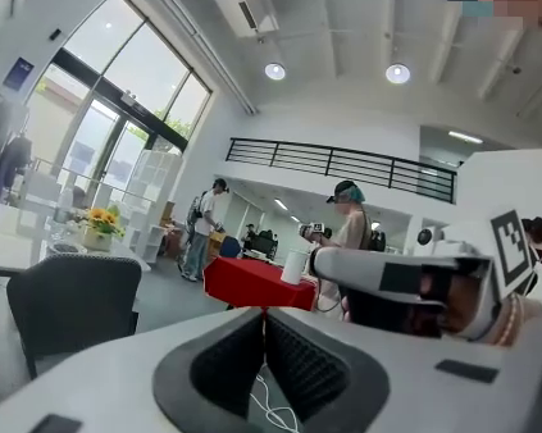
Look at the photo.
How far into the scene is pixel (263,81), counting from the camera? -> around 5528 mm
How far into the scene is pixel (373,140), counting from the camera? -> around 4396 mm
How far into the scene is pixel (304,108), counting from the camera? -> around 5201 mm
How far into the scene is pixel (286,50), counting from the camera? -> around 4368 mm
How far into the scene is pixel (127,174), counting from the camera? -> around 3512 mm
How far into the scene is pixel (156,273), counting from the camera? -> around 2636 mm
